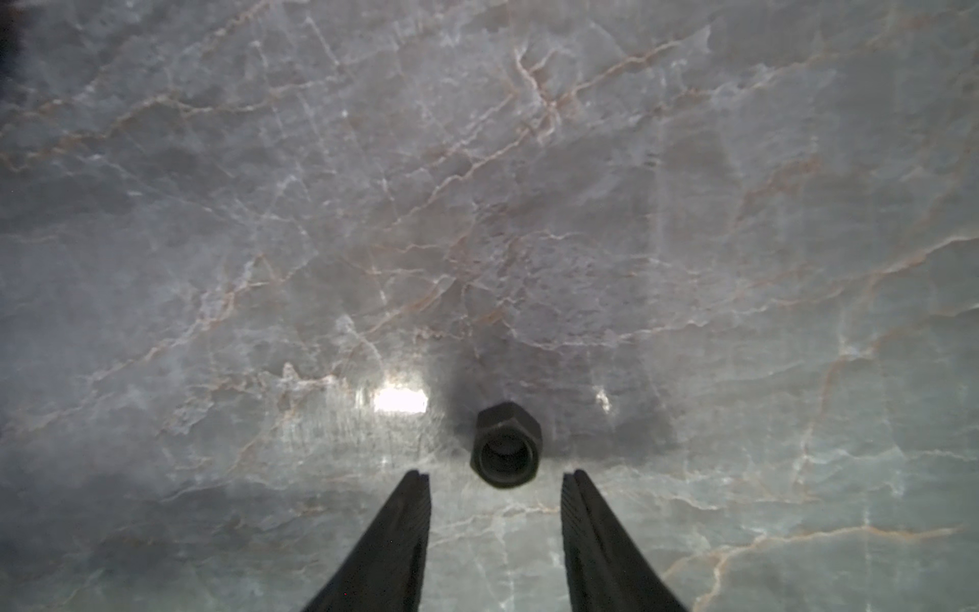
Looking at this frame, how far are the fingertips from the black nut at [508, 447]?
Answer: 1.4 cm in a straight line.
